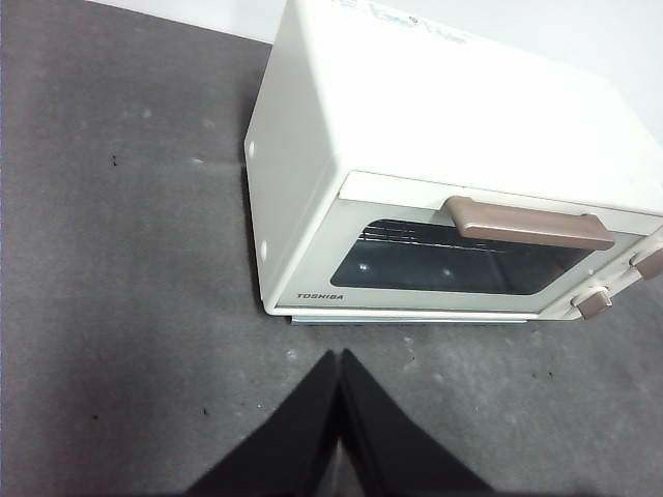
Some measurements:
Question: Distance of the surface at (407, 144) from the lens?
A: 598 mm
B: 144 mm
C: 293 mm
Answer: C

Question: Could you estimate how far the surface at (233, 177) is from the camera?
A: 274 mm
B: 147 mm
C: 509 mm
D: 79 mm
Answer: C

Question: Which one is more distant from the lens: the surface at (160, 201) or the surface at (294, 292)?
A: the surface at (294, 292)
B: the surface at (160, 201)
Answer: B

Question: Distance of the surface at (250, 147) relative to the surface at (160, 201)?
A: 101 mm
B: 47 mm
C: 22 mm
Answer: A

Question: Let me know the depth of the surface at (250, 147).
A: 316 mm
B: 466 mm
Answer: B

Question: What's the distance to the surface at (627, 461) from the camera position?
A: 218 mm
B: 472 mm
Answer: B

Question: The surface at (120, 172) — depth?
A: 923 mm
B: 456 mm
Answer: B

